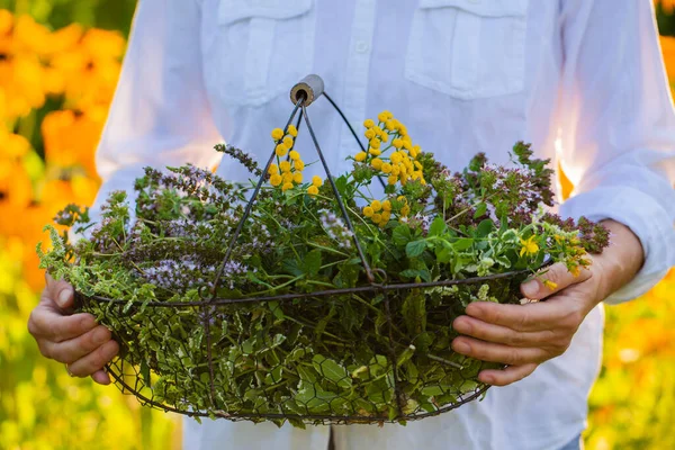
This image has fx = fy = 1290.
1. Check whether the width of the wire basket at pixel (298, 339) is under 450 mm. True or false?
true
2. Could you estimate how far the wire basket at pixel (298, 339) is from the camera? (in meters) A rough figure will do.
1.03 m
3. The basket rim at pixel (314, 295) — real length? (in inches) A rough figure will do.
14 in
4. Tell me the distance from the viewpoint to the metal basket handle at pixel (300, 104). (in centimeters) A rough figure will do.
105 cm
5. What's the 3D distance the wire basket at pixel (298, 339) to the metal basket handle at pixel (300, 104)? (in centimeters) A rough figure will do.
19 cm
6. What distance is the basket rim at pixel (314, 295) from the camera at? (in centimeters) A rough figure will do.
98 cm
